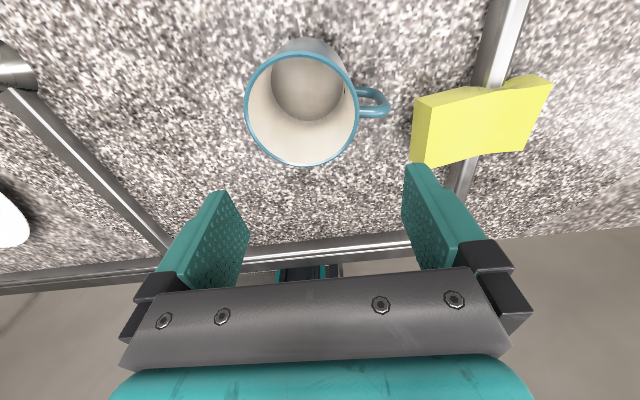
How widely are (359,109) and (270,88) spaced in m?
0.14

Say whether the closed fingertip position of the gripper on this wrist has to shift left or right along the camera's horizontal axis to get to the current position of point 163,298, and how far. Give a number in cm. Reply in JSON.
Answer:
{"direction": "left", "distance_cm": 4.7}

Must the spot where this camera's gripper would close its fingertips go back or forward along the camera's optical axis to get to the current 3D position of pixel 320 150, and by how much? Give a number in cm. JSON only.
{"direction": "forward", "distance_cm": 11.1}

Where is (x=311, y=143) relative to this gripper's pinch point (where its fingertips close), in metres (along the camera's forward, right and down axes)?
(0.127, -0.008, -0.066)

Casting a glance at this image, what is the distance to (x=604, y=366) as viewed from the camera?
1.08m

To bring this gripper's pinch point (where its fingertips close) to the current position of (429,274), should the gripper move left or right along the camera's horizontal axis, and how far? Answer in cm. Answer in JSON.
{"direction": "right", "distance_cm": 3.1}

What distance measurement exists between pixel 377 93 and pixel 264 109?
0.400 feet

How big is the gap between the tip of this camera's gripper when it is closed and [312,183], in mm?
253

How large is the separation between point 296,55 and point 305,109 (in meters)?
0.13

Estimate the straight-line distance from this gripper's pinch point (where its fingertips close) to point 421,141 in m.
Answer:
0.20

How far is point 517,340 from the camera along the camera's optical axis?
3.984 feet

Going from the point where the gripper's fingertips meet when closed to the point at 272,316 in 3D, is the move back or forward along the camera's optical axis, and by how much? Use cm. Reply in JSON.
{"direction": "back", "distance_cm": 7.1}

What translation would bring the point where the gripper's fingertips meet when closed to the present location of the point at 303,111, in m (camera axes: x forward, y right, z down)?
(0.166, -0.020, -0.118)

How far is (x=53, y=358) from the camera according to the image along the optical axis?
1.57 meters

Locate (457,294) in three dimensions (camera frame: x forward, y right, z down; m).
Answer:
(0.057, 0.034, 0.024)

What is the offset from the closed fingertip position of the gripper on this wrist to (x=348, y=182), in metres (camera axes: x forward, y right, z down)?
(0.249, 0.049, -0.031)

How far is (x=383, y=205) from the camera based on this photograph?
415mm

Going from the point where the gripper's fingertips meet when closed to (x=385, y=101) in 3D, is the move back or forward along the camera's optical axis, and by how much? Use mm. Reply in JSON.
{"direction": "forward", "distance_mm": 89}

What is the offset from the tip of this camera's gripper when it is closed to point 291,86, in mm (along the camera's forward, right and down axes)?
(146, -34, -140)

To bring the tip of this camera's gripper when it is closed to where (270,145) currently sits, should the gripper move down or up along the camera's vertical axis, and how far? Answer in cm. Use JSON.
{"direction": "up", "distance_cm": 5.6}
